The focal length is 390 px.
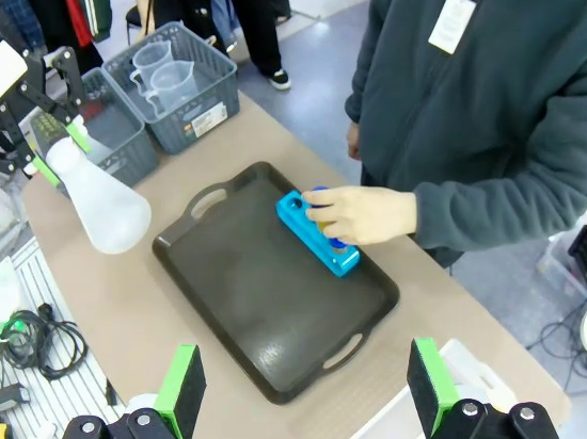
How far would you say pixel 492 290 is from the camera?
5.011 feet

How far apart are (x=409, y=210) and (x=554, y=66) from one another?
0.911ft

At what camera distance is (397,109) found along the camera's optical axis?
634 millimetres

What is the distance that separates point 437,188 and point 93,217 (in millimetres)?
421

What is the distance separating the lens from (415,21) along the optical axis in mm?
521

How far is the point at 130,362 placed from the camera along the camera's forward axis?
2.062 feet

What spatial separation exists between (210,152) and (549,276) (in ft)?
5.21

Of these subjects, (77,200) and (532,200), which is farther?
(532,200)

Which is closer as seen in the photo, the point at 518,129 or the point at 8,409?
the point at 518,129

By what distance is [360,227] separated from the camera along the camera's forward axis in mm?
489

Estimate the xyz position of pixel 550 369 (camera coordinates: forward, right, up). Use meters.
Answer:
(1.323, 1.107, -0.633)

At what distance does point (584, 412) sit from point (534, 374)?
47.78 inches

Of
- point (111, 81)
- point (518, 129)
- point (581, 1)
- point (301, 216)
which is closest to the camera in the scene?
point (581, 1)

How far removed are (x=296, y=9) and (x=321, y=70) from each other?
0.77m

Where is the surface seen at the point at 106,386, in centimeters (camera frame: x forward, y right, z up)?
(71.2, -40.5, -35.3)

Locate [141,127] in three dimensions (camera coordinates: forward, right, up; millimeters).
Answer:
(764, -321, 197)

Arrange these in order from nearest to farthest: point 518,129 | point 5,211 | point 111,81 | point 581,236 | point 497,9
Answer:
point 497,9 → point 518,129 → point 111,81 → point 581,236 → point 5,211

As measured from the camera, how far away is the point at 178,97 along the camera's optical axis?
0.80 metres

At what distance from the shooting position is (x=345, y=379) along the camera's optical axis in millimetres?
595

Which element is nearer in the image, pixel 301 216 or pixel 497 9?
pixel 497 9

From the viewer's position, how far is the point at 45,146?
775mm

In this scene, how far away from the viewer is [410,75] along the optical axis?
1.908 feet

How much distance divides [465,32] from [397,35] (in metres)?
0.13
